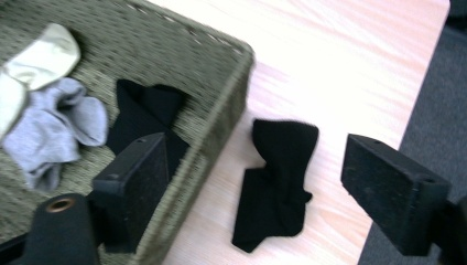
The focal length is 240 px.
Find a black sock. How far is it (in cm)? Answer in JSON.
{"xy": [274, 197], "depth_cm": 26.8}
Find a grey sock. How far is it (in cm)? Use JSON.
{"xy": [64, 118], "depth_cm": 25.9}
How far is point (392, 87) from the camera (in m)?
0.301
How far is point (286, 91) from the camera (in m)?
0.304
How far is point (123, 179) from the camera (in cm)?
6.4
